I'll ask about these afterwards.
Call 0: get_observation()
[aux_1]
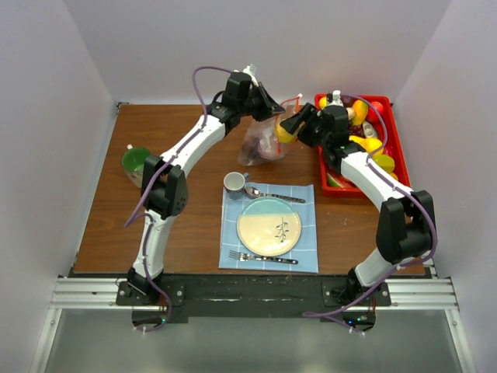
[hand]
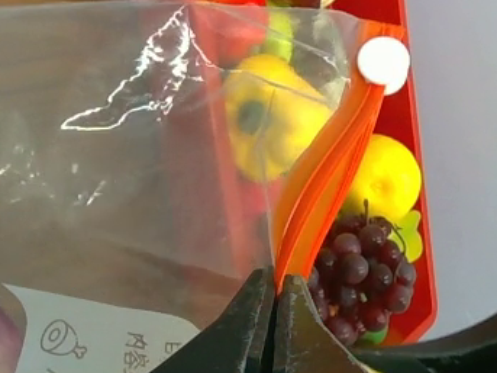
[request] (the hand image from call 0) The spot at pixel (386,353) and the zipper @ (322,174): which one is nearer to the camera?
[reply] The zipper @ (322,174).
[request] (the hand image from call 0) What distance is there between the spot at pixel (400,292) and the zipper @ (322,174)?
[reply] 10.9in.
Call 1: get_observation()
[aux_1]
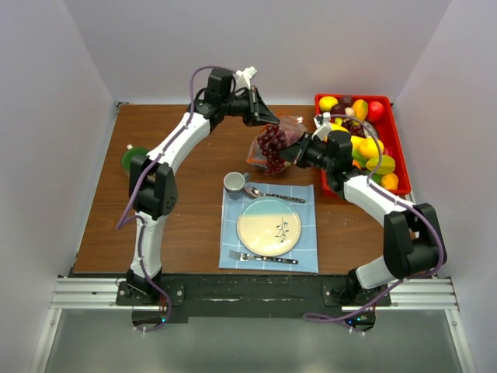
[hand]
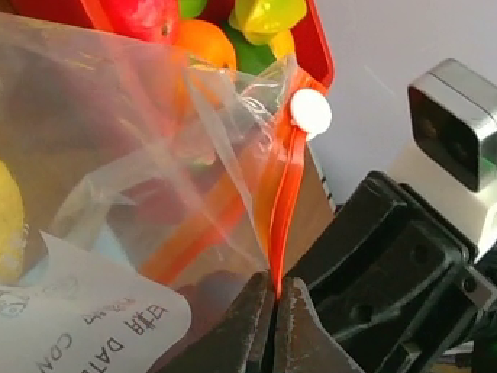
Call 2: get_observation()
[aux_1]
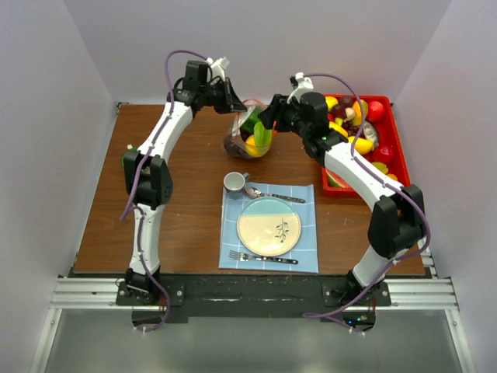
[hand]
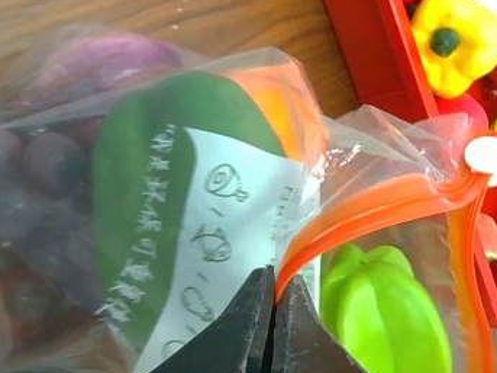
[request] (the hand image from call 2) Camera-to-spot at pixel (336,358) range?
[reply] 3.4in.
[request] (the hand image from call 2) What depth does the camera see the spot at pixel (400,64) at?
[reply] 15.8in.
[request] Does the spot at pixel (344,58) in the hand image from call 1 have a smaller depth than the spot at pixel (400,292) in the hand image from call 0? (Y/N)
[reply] N.
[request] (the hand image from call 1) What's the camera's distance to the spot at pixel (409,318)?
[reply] 9.0in.
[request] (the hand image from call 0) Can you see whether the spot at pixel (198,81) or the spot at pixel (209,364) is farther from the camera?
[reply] The spot at pixel (198,81).
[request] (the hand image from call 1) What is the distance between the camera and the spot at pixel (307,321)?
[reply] 4.1in.
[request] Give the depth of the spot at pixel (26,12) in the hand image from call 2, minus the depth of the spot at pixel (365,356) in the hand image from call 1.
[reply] 3.0in.
